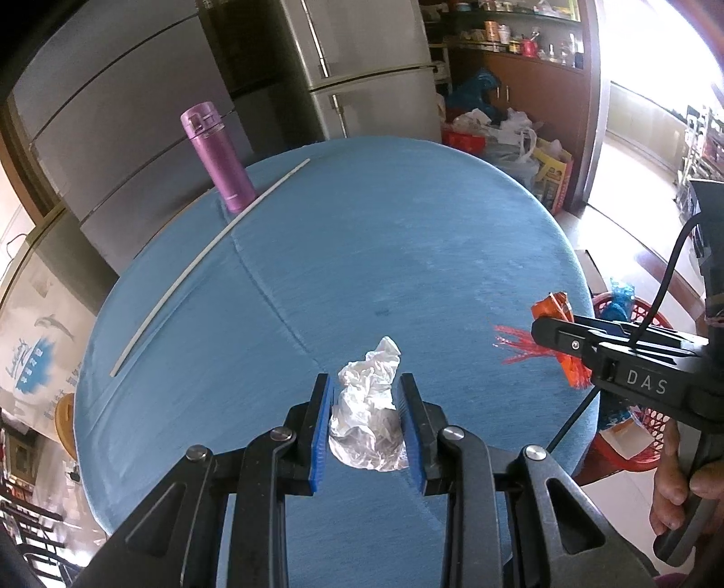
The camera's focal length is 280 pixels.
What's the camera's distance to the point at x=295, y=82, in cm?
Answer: Depth: 70.0 cm.
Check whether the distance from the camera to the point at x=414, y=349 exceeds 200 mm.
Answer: Yes.
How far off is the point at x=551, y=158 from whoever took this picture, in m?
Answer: Around 0.903 m.
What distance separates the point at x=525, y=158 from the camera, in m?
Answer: 0.868 m.
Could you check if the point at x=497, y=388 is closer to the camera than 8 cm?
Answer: No.
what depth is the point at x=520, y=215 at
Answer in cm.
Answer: 31.1 cm, roughly.
